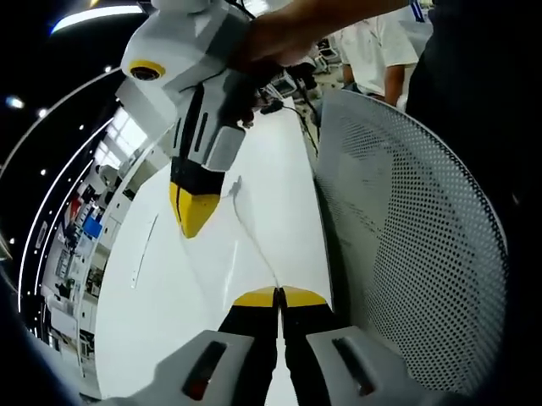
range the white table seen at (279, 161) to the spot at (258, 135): 19.3 cm
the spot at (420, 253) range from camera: 10.4 cm
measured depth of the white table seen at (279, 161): 41.6 cm
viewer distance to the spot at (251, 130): 61.3 cm
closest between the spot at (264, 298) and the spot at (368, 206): the spot at (264, 298)
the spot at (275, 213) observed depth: 32.6 cm
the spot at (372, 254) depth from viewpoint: 17.8 cm
